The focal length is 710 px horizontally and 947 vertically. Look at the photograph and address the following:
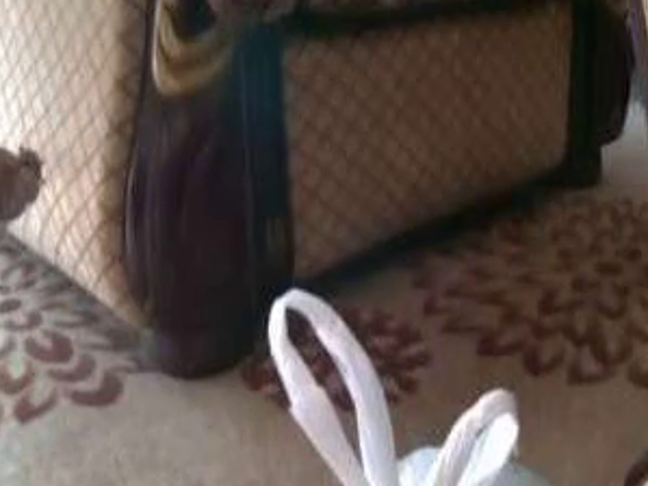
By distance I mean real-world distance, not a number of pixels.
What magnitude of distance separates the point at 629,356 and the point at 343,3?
1.415ft

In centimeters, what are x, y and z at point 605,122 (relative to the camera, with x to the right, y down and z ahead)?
(50.5, -16.2, 124.3)

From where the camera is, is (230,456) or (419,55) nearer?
(230,456)

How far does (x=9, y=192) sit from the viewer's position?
59.2 cm

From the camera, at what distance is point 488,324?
0.838m

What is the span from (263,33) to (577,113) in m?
0.664

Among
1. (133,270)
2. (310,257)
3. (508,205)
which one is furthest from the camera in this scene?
(508,205)

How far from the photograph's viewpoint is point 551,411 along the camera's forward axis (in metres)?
0.678

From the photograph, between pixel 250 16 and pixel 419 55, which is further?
pixel 419 55

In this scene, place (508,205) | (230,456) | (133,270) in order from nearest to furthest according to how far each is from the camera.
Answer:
(230,456)
(133,270)
(508,205)

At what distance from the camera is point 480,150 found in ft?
3.381

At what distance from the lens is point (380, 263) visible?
1.002 metres

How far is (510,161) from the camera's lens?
1087mm

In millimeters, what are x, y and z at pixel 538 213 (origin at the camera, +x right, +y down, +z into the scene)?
(355, -36, 1146)

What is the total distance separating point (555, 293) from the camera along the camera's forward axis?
895mm

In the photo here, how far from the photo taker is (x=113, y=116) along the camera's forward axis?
0.686 meters

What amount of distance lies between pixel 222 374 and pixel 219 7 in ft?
0.927

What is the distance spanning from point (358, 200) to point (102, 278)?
313mm

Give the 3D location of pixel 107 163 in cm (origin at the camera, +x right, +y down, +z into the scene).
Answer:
(-20.1, -5.4, 69.3)

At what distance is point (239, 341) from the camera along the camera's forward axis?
77.2cm

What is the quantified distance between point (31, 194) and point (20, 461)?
0.188 metres

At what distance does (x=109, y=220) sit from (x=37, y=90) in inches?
6.13
